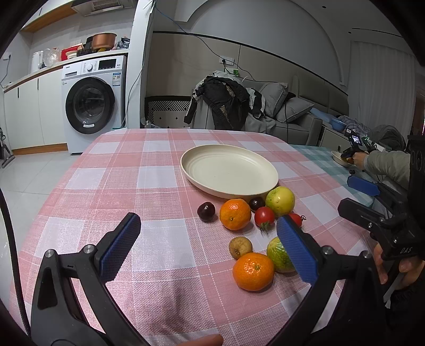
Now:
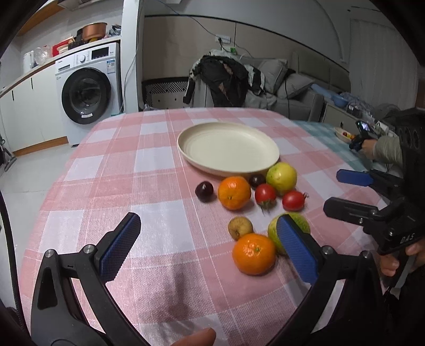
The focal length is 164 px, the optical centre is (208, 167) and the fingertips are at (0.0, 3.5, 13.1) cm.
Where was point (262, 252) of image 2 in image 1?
[261, 270]
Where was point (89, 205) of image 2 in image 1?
[91, 216]
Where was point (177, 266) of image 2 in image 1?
[178, 282]
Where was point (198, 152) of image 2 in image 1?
[200, 173]
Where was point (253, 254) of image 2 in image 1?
[253, 271]
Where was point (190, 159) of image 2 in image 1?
[193, 180]
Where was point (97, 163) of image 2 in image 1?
[99, 175]
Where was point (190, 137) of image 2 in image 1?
[193, 158]
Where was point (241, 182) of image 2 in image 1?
[242, 204]
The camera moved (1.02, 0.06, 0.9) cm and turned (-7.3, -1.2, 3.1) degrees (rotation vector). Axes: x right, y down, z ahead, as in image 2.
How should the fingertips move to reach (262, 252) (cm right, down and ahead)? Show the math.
Same point in image 1: (261, 270)
Lens distortion: too large to triangulate
Estimated depth ≈ 13.4 cm
Right of the camera ≈ 5.1 cm
Down from the camera ≈ 8.1 cm
From the fingertips = (right, down, depth) - fingertips = (5.1, 8.1, 13.4) - (0.0, 3.5, 13.1) = (5.1, 4.6, 0.3) cm
If I closed now, would that point be between the fingertips? no
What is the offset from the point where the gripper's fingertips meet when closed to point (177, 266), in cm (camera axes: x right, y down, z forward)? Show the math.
Same point in image 1: (178, 282)
Lens distortion: significant, but it mostly cancels in the depth
Corrected for the turn = (178, 282) rotated by (7.3, 1.2, -3.1) degrees = (189, 254)
Parallax in x = 189 - 177 = 12 px
Pixels from centre = 189 - 208 = -19 px
Depth = (focal length × move right - pixels from centre × move ahead) / parallax = (164 × 1.02 - (-19) × 0.9) / 12 = (167.28 - (-17.1)) / 12 = 184.38 / 12 = 15.4 cm
Right of the camera ≈ -3.4 cm
Down from the camera ≈ 10.9 cm
From the fingertips = (right, down, depth) - fingertips = (-3.4, 10.9, 15.4) - (0.0, 3.5, 13.1) = (-3.4, 7.4, 2.3) cm
If I closed now, would that point be between the fingertips? no
